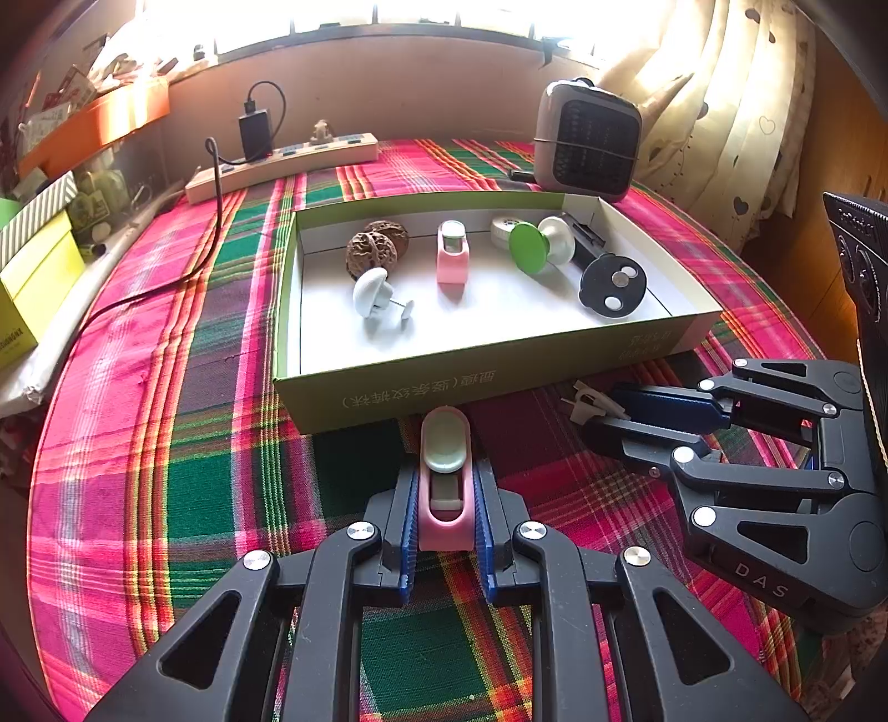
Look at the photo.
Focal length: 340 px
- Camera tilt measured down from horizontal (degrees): 49
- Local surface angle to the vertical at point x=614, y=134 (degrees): 6
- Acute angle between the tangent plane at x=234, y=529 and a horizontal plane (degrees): 0
